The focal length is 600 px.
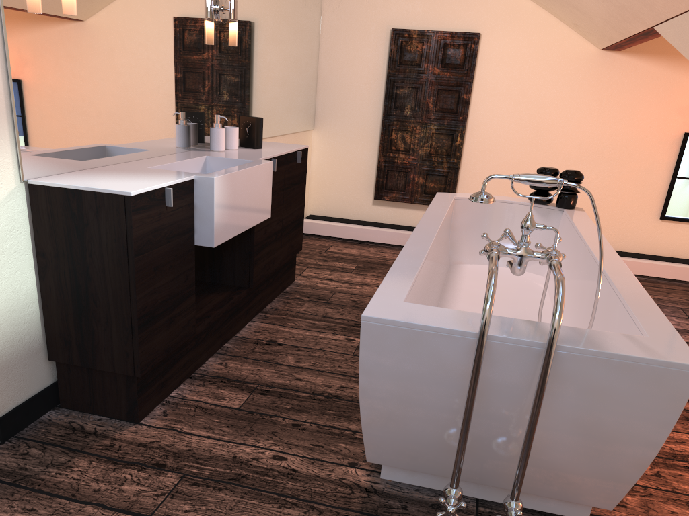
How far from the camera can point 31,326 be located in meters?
2.03

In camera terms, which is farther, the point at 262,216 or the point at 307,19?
the point at 307,19

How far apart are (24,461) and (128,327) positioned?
1.73 feet

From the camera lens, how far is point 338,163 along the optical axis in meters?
4.91

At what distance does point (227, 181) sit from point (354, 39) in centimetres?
278

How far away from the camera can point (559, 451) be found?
1620mm

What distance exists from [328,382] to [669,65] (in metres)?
3.43

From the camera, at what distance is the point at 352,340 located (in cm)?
297

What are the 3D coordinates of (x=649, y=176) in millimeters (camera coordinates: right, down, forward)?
(2247, -777, 4390)

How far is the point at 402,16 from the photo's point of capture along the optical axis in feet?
14.7

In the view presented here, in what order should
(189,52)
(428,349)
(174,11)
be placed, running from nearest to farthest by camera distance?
(428,349)
(174,11)
(189,52)

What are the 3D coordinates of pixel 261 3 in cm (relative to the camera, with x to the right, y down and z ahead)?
(-48, -162, 346)

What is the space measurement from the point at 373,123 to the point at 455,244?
1771mm

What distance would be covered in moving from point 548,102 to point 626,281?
9.32 ft

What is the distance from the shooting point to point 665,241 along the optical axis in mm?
4513

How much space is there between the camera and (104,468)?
191 cm

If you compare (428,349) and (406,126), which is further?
(406,126)

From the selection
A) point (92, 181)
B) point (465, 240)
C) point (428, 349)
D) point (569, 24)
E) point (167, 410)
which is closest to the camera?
point (428, 349)

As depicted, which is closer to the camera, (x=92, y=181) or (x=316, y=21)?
(x=92, y=181)

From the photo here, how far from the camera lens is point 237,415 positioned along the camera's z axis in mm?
2253

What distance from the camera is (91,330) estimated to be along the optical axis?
6.66 ft

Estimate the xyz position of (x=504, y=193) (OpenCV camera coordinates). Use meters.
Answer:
(1.26, -0.70, 4.67)

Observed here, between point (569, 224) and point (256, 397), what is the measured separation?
174 centimetres
